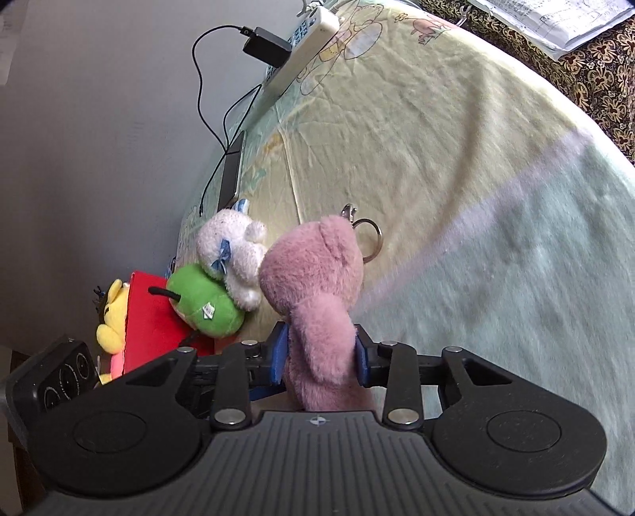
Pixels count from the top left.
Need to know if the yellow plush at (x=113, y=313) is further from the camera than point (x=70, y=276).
nope
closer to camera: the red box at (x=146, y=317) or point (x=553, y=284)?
point (x=553, y=284)
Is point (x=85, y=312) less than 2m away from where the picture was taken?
yep
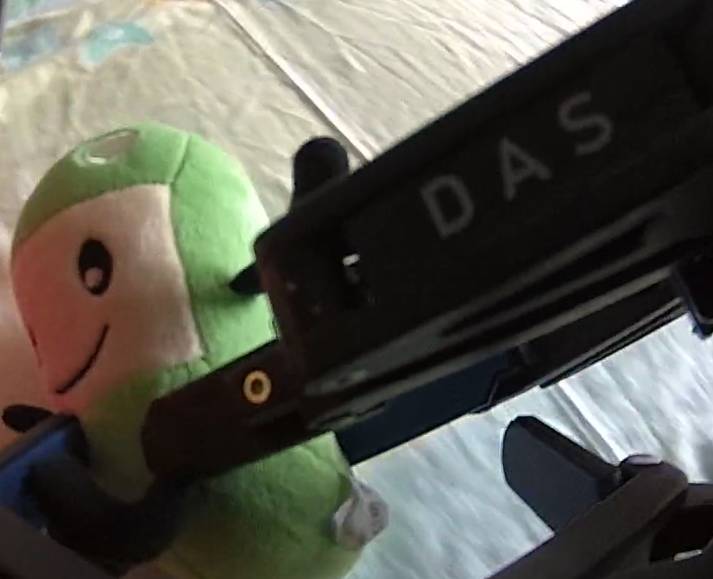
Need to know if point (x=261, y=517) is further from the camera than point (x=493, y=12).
nope
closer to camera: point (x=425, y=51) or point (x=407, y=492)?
point (x=407, y=492)
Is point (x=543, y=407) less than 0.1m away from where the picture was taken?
nope
